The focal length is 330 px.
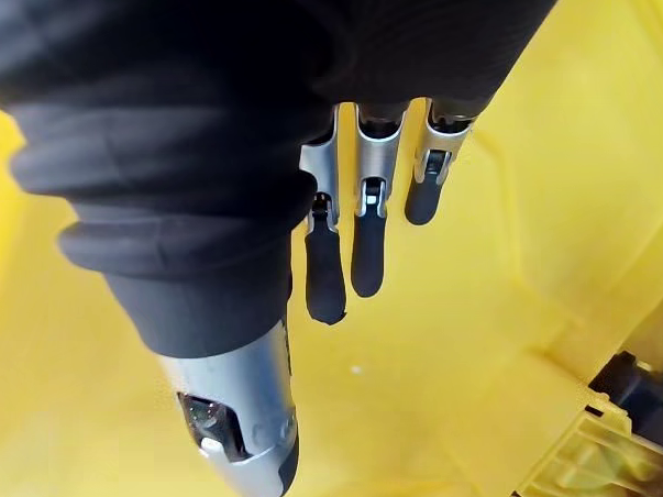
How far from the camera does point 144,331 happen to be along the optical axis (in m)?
0.060

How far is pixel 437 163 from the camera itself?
0.428 feet

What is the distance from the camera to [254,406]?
0.227ft

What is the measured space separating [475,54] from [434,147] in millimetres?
53

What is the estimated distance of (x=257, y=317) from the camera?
63 mm

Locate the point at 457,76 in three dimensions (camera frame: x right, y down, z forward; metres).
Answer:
(0.028, -0.038, 0.077)

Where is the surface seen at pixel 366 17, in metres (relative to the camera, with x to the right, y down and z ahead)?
(0.005, -0.036, 0.053)

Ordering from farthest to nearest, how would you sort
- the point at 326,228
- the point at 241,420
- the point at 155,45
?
the point at 326,228
the point at 241,420
the point at 155,45

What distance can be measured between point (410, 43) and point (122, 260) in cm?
6.3

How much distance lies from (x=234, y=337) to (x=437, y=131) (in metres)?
0.096

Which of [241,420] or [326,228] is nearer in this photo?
[241,420]

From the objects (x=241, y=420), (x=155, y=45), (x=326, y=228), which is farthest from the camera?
(x=326, y=228)

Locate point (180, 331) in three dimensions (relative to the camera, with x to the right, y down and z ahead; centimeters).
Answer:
(-2.7, 1.5, 5.9)

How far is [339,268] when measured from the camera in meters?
0.140

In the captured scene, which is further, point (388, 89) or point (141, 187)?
point (388, 89)

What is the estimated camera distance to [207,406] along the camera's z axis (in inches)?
2.58

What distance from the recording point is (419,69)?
2.83 inches

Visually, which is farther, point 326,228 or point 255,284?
point 326,228

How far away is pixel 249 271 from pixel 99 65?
35 millimetres

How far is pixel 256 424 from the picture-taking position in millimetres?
71

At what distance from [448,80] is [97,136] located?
71 mm

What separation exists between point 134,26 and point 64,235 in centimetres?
3.8

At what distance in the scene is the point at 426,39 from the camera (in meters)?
0.063
